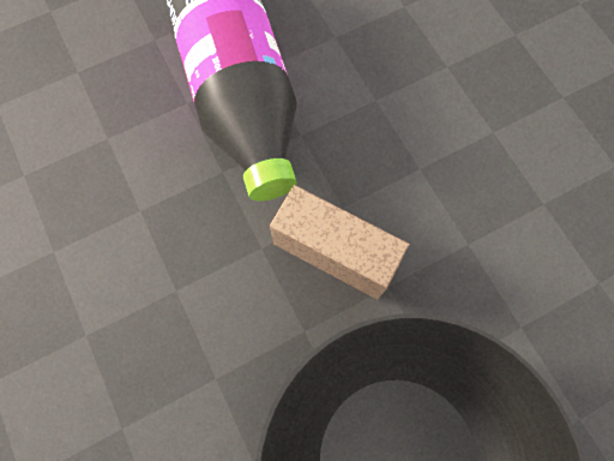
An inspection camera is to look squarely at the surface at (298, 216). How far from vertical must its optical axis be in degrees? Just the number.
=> 0
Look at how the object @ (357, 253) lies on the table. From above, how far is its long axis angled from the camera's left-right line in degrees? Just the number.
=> 29
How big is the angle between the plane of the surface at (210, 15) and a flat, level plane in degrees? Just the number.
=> 11
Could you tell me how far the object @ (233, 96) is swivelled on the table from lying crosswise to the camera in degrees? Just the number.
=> 72
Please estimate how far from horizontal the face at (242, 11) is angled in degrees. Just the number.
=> 27
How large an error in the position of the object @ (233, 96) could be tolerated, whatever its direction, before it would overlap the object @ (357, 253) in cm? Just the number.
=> 0.4
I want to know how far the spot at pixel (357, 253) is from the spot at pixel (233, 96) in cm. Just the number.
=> 11.5
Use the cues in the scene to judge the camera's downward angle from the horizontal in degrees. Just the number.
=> 73
